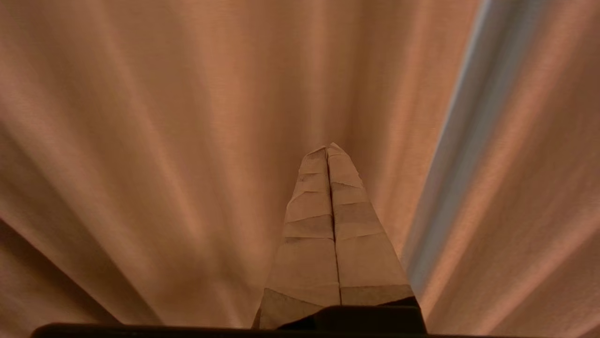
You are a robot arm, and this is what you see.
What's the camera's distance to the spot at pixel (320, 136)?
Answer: 13.3 in
